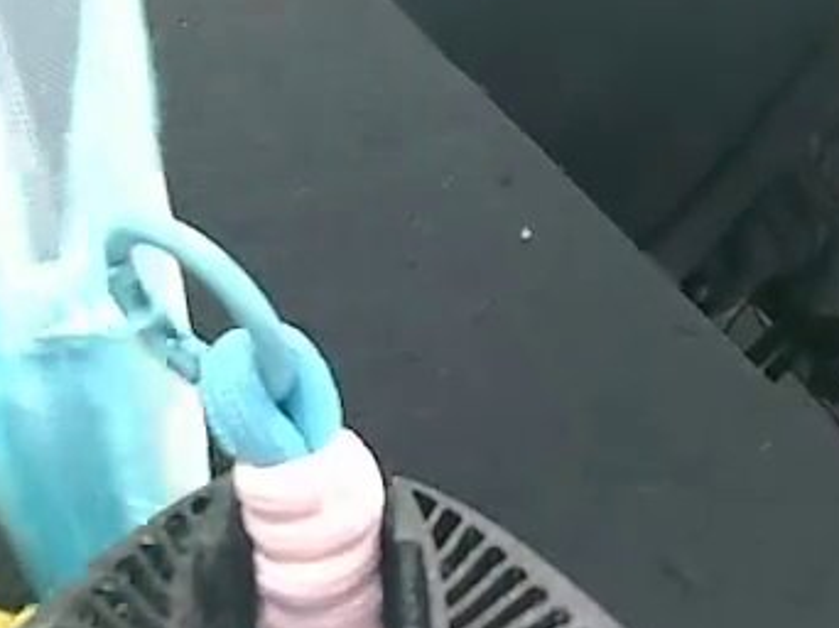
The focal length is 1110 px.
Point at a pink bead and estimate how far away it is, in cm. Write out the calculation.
Location: (315, 585)
Opposite edges: (256, 588), (381, 567)
Apparent span = √((381 − 256)² + (588 − 567)²) = 127 px
Actual span ≈ 1.4 cm
Distance = focal length × actual span ÷ apparent span = 1110 × 1.4 ÷ 127 = 12.2 cm
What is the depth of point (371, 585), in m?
0.12
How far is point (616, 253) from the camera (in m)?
0.52
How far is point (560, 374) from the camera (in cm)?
45.0
